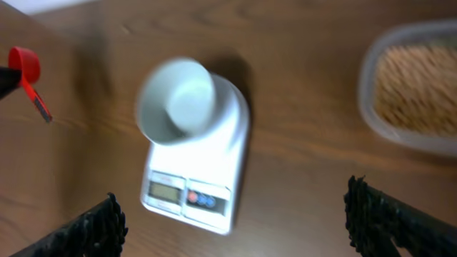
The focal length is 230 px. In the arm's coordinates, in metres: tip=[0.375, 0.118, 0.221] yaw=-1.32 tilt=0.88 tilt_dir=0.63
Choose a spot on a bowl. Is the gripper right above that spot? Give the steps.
Bowl: at (177, 101)
Going straight down, the gripper lands at: (299, 215)
Error right in the image ≈ -0.159 m
Error up in the image ≈ 0.162 m
Image right, in the arm's axes = (cos(yaw), sin(yaw)) = (cos(-1.32), sin(-1.32)) = (0.248, -0.969)
Image up, in the arm's axes = (-sin(yaw), cos(yaw)) = (0.969, 0.248)
Move = error right * image right + error up * image up = -0.159 * (0.248, -0.969) + 0.162 * (0.969, 0.248) = (0.118, 0.194) m
Target = tip + move = (0.375, 0.118) + (0.118, 0.194) = (0.493, 0.312) m
Distance to move = sqrt(0.118^2 + 0.194^2) = 0.227 m
Lined up (within 0.02 m)? 0.227 >= 0.02, so no
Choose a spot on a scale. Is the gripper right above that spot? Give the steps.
Scale: at (203, 171)
Going straight down, the gripper lands at: (299, 215)
Error right in the image ≈ -0.123 m
Error up in the image ≈ 0.057 m
Image right, in the arm's axes = (cos(yaw), sin(yaw)) = (cos(-1.32), sin(-1.32)) = (0.248, -0.969)
Image up, in the arm's axes = (-sin(yaw), cos(yaw)) = (0.969, 0.248)
Move = error right * image right + error up * image up = -0.123 * (0.248, -0.969) + 0.057 * (0.969, 0.248) = (0.025, 0.133) m
Target = tip + move = (0.375, 0.118) + (0.025, 0.133) = (0.400, 0.251) m
Distance to move = sqrt(0.025^2 + 0.133^2) = 0.135 m
Lined up (within 0.02 m)? 0.135 >= 0.02, so no
